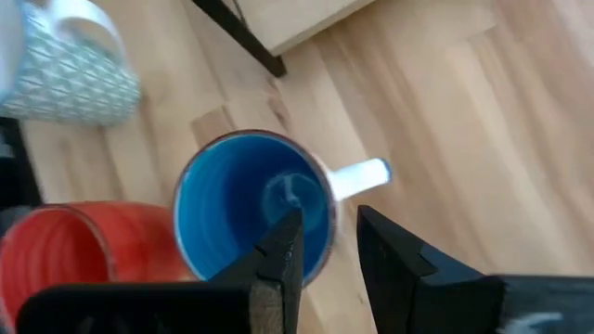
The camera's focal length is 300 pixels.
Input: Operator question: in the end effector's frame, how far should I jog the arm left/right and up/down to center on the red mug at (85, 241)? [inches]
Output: left: 6.9 inches / down: 3.0 inches
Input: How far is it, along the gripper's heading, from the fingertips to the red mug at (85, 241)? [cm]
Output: 9.6 centimetres
